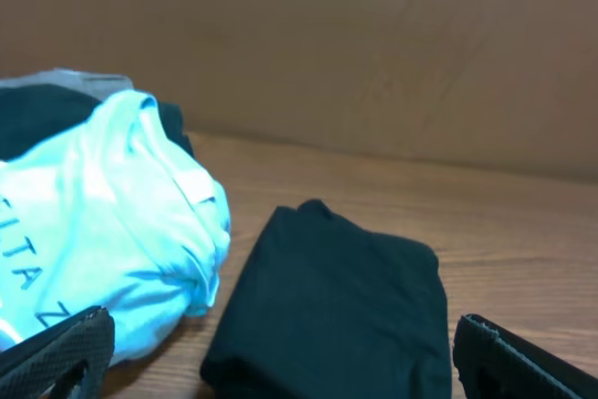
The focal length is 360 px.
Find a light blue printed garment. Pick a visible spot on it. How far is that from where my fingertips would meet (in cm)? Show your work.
Where the fingertips would meet: pixel (283, 327), depth ≈ 9.5 cm
Light blue printed garment: pixel (84, 225), depth ≈ 22.2 cm
Ahead = object depth − fingertip depth = 22.2 − 9.5 = 12.7 cm
Right of the fingertips ≈ -12.5 cm
Down from the fingertips ≈ -1.8 cm
Total distance = √(ahead² + right² + down²) = √(12.7² + (-12.5)² + (-1.8)²) = 17.9 cm
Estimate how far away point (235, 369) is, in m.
0.230
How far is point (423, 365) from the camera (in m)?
0.284
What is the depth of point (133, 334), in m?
0.237
